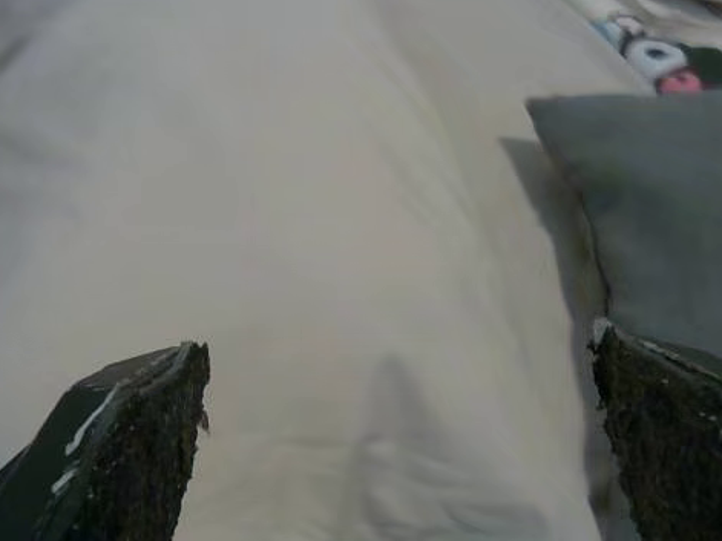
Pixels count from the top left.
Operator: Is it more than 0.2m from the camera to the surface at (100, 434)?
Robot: no
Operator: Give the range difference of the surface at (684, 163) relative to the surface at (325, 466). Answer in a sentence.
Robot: The front-to-back separation from the surface at (325, 466) back to the surface at (684, 163) is 0.204m.
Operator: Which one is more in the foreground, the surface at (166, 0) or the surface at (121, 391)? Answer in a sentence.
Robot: In the depth comparison of the surface at (166, 0) and the surface at (121, 391), the closer one is the surface at (121, 391).
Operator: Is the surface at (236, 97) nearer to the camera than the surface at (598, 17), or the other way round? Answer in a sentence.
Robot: For the surface at (598, 17) versus the surface at (236, 97), closer to the camera is the surface at (236, 97).
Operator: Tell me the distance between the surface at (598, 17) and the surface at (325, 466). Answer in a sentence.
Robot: A straight line from the surface at (598, 17) to the surface at (325, 466) would be 0.723m long.
